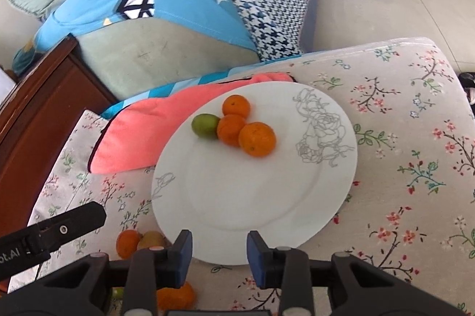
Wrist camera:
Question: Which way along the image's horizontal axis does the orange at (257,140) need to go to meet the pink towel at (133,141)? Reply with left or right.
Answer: Left.

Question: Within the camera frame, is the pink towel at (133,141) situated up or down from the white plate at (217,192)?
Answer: Up.

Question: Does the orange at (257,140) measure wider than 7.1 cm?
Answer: Nope.

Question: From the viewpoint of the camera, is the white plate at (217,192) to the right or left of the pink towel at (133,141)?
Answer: Right.

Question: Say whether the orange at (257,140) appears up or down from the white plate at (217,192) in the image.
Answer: Up.

